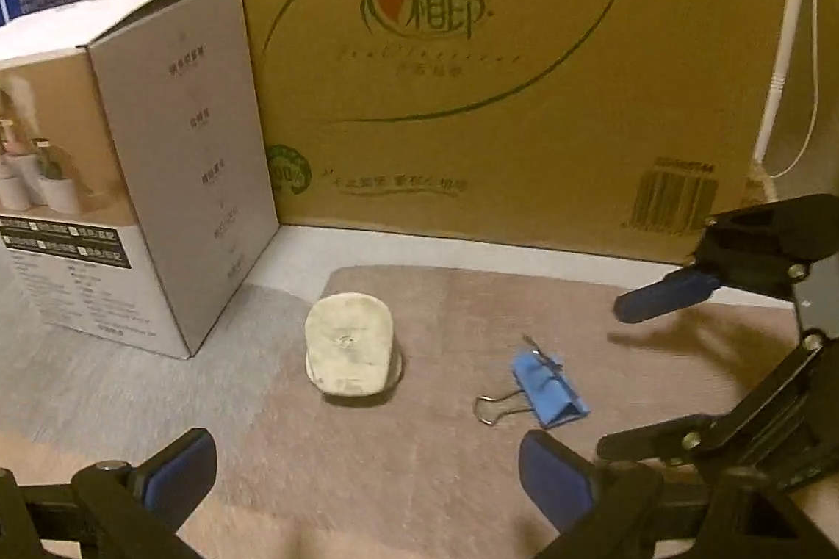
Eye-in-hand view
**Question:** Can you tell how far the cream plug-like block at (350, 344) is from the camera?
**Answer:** 26.0 cm

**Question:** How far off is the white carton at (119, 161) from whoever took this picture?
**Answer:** 21.3 cm

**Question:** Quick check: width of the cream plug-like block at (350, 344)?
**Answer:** 4.2 cm

